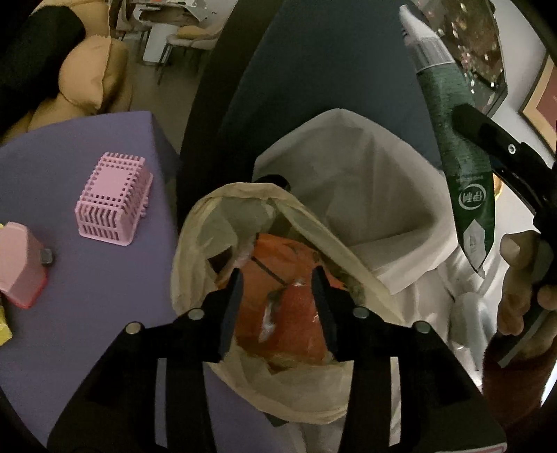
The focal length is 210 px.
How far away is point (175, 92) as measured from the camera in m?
1.450

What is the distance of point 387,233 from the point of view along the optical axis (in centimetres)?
23.9

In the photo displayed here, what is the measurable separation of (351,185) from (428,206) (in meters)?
0.119

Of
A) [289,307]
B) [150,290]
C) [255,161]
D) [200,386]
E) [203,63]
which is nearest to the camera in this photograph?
[200,386]

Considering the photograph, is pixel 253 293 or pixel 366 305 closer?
pixel 253 293

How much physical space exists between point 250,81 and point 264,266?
0.812ft

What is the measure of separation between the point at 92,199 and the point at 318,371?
236 millimetres

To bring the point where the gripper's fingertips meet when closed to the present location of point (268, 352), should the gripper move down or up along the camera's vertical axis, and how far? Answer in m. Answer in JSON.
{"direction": "down", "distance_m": 0.070}

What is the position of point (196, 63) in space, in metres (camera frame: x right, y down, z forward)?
(-0.930, -1.857, 1.853)

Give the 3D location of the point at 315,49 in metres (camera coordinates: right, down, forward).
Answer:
(0.056, -0.247, 0.226)

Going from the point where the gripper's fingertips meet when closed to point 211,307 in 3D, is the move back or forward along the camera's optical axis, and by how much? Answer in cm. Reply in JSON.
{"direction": "back", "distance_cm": 4.8}

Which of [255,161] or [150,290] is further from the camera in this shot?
[255,161]

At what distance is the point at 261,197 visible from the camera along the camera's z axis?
253mm

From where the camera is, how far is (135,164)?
0.155 metres

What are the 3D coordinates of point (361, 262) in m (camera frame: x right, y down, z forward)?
(0.106, 0.048, 0.249)

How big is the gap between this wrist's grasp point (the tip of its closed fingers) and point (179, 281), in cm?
6.7

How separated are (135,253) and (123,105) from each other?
0.382 m

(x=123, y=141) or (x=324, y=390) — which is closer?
(x=324, y=390)

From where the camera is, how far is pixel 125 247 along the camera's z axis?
0.145 metres

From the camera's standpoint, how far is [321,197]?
33.6 centimetres

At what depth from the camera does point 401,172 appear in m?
0.228

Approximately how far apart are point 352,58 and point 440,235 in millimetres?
293

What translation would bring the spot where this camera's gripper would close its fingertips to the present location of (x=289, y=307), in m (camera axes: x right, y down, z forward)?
(0.012, 0.038, 0.044)

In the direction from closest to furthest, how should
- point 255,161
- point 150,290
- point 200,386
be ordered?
point 200,386 < point 150,290 < point 255,161

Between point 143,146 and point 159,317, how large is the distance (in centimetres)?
21.0

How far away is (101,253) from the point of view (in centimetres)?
13.2

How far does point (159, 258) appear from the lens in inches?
6.11
